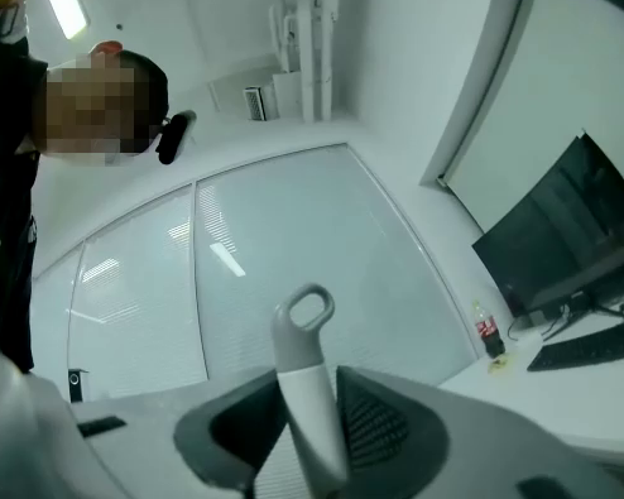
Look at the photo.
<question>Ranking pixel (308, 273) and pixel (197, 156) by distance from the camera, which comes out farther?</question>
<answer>Pixel (197, 156).</answer>
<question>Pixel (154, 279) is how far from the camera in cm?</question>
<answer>Around 87.7 cm.</answer>
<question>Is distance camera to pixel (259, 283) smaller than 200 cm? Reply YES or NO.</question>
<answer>YES.</answer>
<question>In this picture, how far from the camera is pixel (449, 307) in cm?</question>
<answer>Around 75.2 cm.</answer>
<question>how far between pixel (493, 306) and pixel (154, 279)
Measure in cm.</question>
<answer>Around 178.4 cm.</answer>
